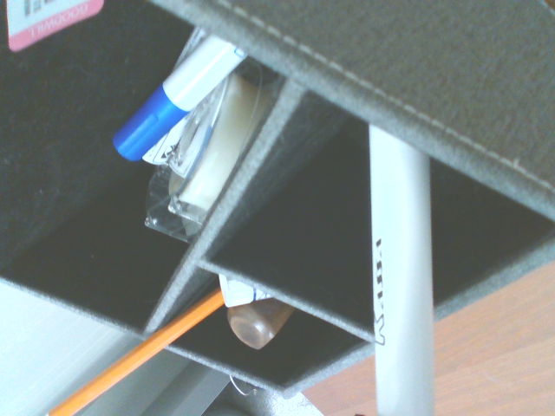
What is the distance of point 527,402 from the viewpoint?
0.855 ft

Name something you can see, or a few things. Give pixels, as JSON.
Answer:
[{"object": "blue-capped marker", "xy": [178, 99]}, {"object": "orange pencil", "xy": [143, 352]}]
